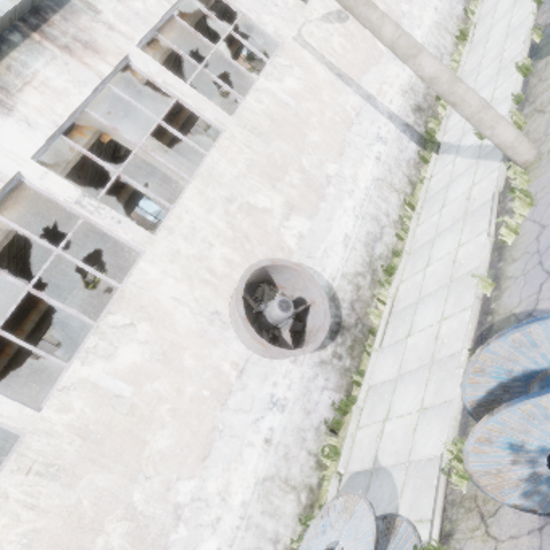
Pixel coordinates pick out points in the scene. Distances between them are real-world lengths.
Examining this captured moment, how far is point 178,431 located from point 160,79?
8156 millimetres

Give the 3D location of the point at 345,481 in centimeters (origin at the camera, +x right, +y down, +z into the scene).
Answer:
(138, 403, 955)

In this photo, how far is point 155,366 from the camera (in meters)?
9.83

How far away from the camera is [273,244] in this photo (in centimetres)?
1228

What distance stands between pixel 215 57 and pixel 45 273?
66.1ft

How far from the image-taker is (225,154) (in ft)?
41.8

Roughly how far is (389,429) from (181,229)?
5971mm

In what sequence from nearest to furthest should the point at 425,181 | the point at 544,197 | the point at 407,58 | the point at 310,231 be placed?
the point at 544,197, the point at 407,58, the point at 310,231, the point at 425,181

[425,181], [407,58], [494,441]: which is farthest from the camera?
[425,181]

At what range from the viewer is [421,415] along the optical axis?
860 centimetres

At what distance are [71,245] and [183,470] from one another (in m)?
22.9

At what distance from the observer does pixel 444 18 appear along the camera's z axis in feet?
67.1

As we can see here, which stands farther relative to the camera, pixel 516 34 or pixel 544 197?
pixel 516 34

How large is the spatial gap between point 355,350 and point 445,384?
3678 mm

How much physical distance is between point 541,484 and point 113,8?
13219mm

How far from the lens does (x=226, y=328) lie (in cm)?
1082

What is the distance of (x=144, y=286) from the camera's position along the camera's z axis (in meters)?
10.4

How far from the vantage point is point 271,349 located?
10339mm

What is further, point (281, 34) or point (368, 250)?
point (281, 34)

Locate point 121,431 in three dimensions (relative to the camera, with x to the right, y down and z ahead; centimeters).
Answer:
(-266, 279, 908)

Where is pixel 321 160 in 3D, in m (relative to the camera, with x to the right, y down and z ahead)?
(1.31, -2.98, 14.17)

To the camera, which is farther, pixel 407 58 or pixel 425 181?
pixel 425 181

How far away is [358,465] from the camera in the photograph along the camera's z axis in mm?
9418
